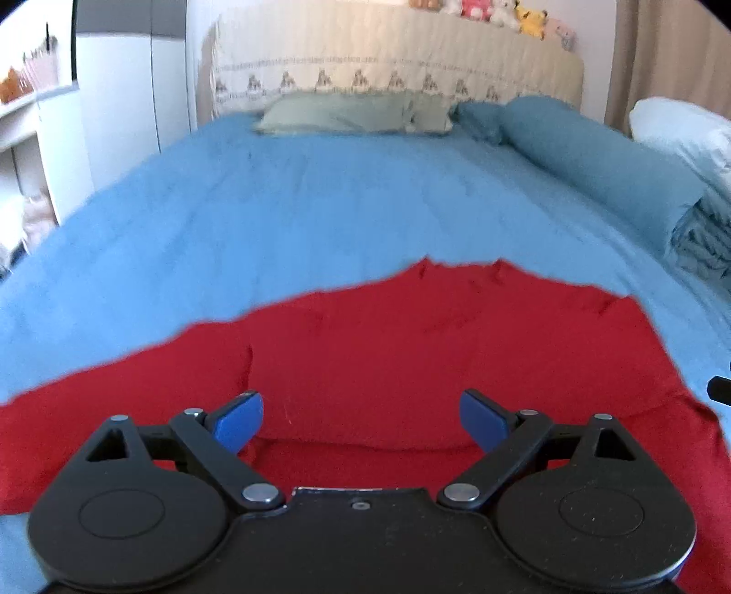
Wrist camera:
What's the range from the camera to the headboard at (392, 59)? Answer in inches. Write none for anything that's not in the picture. Around 46.3 inches.
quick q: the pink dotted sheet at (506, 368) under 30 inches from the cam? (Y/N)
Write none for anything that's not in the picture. none
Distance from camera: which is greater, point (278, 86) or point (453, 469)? Point (278, 86).
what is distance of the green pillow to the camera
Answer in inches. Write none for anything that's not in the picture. Around 39.2 inches.
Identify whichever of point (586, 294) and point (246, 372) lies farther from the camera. Point (586, 294).
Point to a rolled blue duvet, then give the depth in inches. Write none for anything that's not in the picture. (593, 159), 23.3 inches
